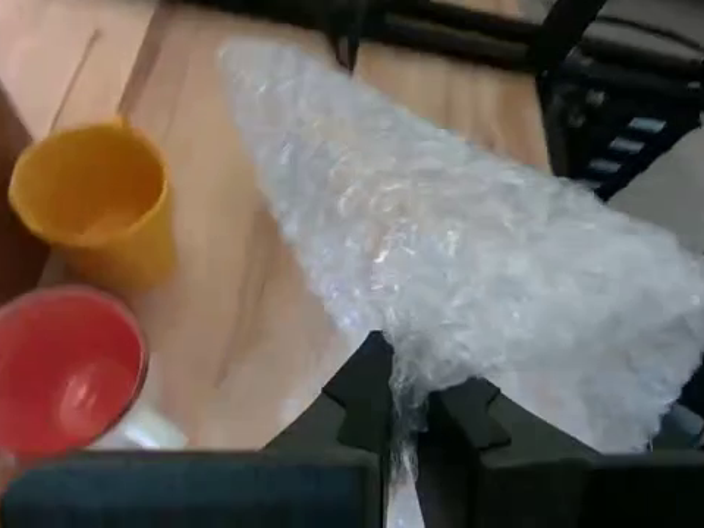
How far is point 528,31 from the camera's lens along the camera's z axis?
1.816 feet

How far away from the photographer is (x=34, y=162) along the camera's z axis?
11.66 inches

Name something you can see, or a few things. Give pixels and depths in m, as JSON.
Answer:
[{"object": "mugs", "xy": [91, 198], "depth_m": 0.359}]

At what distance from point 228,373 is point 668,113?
2.022 ft

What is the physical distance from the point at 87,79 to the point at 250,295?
26.2 centimetres

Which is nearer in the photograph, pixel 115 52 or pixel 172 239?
pixel 172 239

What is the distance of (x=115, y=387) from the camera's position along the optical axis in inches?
12.32

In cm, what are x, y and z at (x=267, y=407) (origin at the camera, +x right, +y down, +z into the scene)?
(-6.1, 10.3, 34.2)

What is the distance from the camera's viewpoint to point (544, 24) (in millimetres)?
530

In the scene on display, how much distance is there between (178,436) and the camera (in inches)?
12.63

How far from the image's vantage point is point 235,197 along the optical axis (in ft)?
1.363

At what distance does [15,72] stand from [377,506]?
1.743 feet

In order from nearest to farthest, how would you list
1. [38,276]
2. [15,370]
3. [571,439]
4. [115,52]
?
1. [571,439]
2. [15,370]
3. [38,276]
4. [115,52]

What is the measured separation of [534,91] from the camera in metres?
0.556

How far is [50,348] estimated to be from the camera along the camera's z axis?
28.7 cm

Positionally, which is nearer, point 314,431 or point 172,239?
point 314,431

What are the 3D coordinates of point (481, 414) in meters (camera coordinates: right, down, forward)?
(0.018, 0.021, 0.066)

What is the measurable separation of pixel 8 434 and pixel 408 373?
0.253 meters
